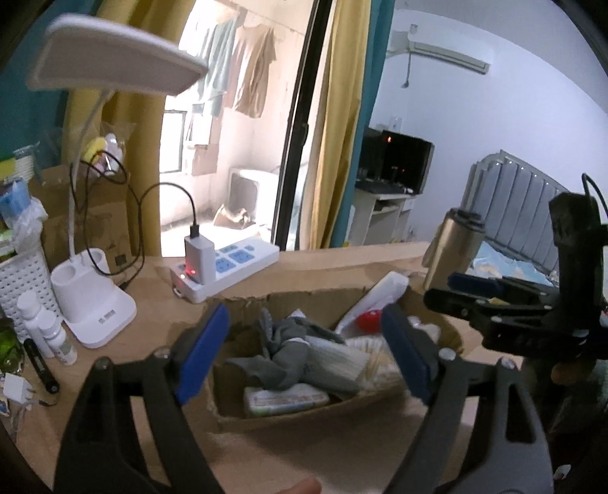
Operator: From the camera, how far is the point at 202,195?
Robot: Its depth is about 2271 mm.
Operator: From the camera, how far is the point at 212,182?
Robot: Its depth is about 2299 mm.
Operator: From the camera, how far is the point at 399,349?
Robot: Its depth is about 86 mm.
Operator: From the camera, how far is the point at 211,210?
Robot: Its depth is about 2420 mm.
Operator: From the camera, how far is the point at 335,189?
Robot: Its depth is about 1044 mm.
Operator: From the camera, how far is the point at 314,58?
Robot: Its depth is about 902 mm.
